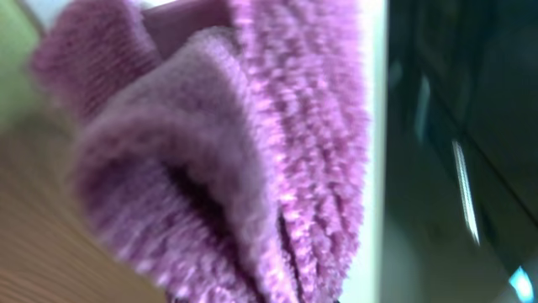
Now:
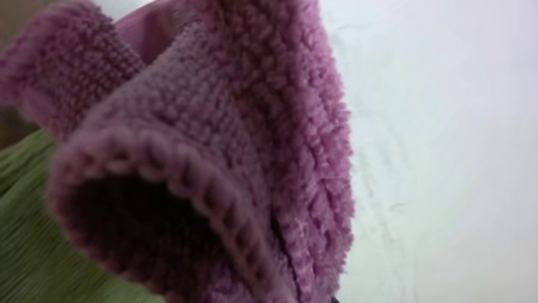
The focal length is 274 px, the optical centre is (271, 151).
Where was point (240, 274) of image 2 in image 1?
on the gripper
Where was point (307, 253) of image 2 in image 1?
moved
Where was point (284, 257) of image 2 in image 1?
on the gripper
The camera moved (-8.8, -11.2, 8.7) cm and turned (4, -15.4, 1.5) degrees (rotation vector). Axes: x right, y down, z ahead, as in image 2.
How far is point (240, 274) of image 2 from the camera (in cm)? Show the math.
In image 1: it moves with the camera, so can't triangulate
Depth by eye ≈ 6.1 cm
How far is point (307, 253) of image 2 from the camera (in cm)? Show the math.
In image 1: it moved, so can't triangulate
Depth by eye ≈ 7.6 cm
